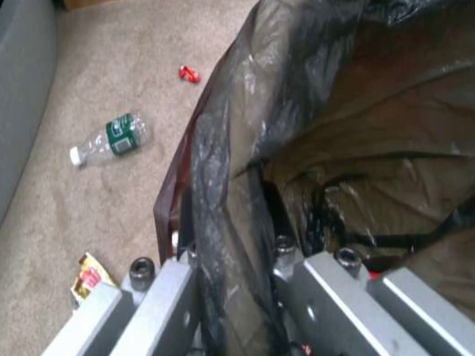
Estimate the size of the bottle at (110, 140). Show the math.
Real span ~ 18.6 cm
Edges: (71, 161), (145, 123)
Span in the image = sqrt((145 - 71)**2 + (161 - 123)**2) = 83 px
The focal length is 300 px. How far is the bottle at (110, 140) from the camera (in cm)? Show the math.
Depth = focal length * real span / span in the image = 300 * 18.6 / 83 = 67.2 cm
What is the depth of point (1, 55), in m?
0.654
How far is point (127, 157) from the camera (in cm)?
72.1
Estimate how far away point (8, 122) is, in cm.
67.2
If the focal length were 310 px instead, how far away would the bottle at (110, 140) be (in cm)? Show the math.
Depth = focal length * real span / span in the image = 310 * 18.6 / 83 = 69.5 cm
